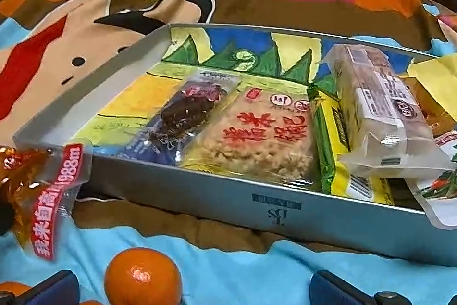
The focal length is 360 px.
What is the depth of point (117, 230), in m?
0.176
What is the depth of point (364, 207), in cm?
14.3
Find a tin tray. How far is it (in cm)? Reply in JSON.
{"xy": [301, 214], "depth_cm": 16.0}
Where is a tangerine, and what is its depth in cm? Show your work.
Pixel: (143, 281)
Edge pixels: (107, 265), (180, 301)
Apparent span = √((180 − 107)² + (301 − 265)²) = 81 px
True span ≈ 3.3 cm
Depth = focal length × true span ÷ apparent span = 360 × 3.3 ÷ 81 = 14.7 cm
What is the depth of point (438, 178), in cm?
14.4
